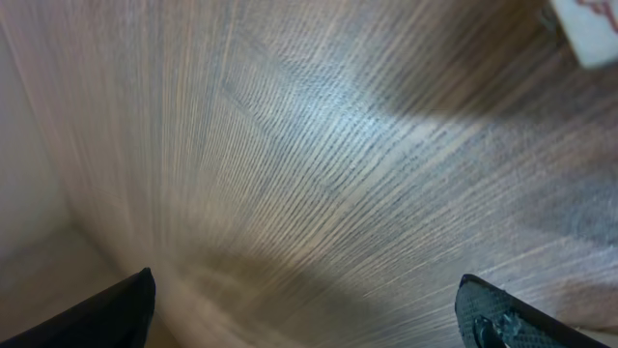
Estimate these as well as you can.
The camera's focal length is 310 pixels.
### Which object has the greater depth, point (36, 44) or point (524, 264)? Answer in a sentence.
Depth comparison of point (36, 44) and point (524, 264): the farther is point (36, 44).

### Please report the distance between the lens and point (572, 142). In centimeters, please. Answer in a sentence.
The range from the camera to point (572, 142) is 8.9 cm.

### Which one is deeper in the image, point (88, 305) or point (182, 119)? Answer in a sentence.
Between point (182, 119) and point (88, 305), the object deeper in the scene is point (182, 119).

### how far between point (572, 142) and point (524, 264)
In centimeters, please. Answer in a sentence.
The segment joining point (572, 142) and point (524, 264) has a length of 5.0 cm.

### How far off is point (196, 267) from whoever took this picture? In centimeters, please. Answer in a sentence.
The camera is separated from point (196, 267) by 33.0 cm.

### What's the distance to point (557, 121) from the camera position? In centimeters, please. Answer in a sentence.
From where the picture was taken, point (557, 121) is about 8.8 cm away.

